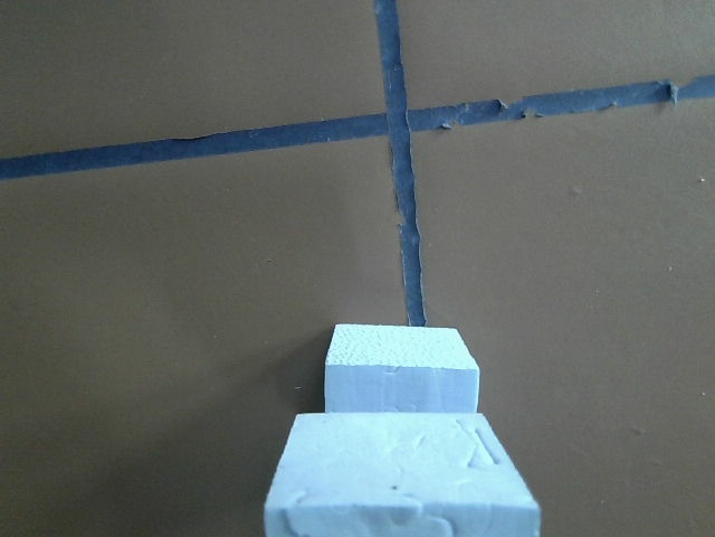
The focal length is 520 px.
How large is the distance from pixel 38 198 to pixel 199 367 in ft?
0.367

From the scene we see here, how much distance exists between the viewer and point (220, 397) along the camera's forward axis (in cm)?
26.4

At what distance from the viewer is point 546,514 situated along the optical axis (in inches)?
10.71

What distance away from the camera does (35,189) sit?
0.249 m

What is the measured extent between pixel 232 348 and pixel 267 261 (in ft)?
0.157

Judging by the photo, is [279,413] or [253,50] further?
[279,413]

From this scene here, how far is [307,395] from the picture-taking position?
0.263 meters

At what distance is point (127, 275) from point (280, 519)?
0.579ft

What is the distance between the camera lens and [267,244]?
25.1 centimetres

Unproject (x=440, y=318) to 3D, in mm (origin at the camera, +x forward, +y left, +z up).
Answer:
(256, -41, -23)

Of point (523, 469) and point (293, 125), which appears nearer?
point (293, 125)

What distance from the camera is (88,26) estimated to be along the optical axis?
237mm

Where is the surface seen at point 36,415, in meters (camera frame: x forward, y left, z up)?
(0.267, 0.166, -0.074)

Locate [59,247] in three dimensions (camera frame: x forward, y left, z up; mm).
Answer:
(253, 145, 12)

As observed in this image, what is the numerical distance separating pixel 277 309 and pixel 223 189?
63 millimetres

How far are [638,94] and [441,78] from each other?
9.1cm

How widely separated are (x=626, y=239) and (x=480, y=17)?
4.89 inches

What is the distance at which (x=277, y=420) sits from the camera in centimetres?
26.5

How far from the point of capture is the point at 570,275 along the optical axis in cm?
25.2

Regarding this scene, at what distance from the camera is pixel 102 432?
10.54 inches

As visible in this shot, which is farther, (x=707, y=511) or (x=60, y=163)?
(x=707, y=511)
